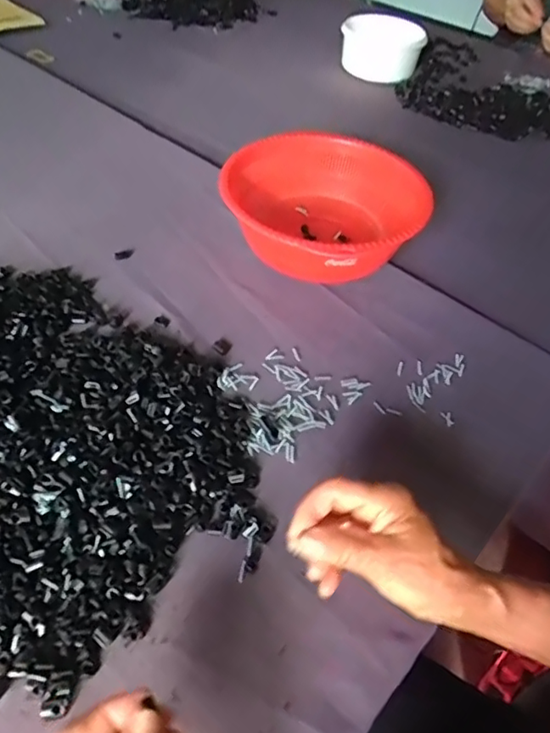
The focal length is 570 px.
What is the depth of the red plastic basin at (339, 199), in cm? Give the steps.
Edge pixels: (222, 199), (434, 199)
Real size ≈ 24.8 cm
Size in the image = 434 − 222 = 212 px
Distance = focal length × real size / size in the image = 570 × 24.8 / 212 = 66.7 cm
